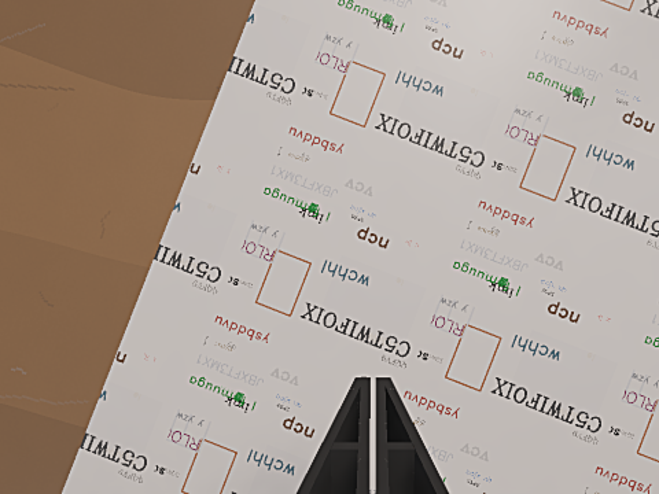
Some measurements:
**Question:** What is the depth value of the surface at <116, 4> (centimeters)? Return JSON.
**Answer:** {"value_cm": 18.6}

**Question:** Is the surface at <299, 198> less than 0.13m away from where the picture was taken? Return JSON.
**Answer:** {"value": false}

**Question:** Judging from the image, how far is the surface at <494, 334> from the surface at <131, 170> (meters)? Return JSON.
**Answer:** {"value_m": 0.114}

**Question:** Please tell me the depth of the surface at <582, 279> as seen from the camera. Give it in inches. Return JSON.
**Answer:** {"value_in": 6.9}

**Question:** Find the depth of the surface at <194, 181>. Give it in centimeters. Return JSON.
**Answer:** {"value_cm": 18.4}

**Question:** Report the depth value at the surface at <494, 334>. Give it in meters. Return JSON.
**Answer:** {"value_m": 0.176}

